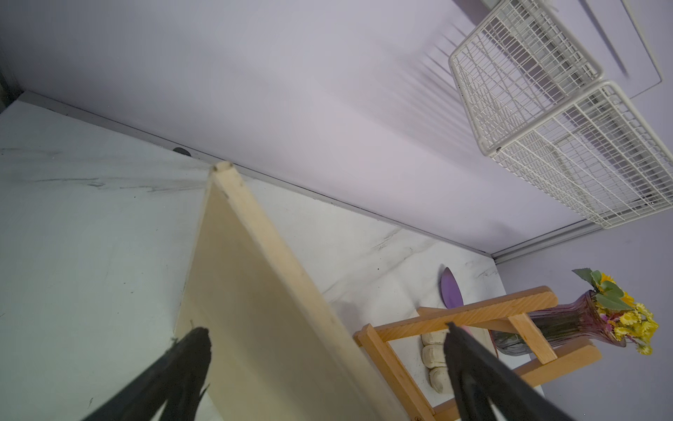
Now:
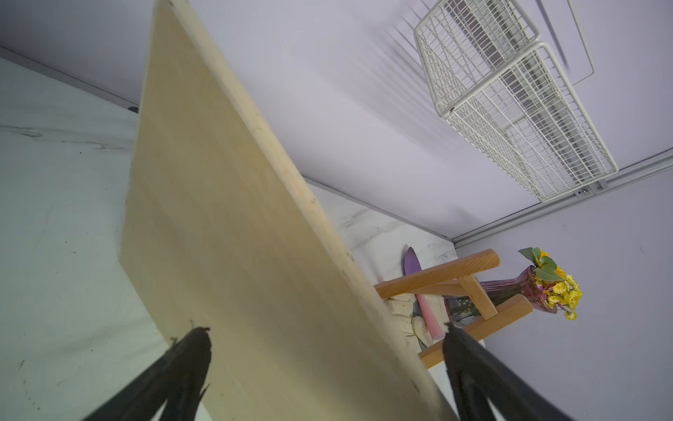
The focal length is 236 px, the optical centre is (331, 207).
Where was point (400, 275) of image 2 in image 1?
[437, 300]
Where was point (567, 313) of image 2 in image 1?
[639, 346]
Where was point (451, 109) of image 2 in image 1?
[498, 149]
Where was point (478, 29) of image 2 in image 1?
[521, 50]
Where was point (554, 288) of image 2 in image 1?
[622, 319]
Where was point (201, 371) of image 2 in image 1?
on the gripper
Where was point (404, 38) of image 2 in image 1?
[437, 64]
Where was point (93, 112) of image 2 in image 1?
[144, 157]
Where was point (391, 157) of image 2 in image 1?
[423, 177]
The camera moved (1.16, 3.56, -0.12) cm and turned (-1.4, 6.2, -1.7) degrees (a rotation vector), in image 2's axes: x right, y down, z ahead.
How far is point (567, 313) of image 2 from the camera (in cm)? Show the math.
Match in image 1: (639, 346)
Lens distortion: small, but non-square pixels can throw off triangulation
Estimated depth: about 50.0 cm
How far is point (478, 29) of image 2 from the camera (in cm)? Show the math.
Match in image 1: (521, 50)
Lens distortion: small, but non-square pixels can throw off triangulation
Estimated depth: about 29.9 cm
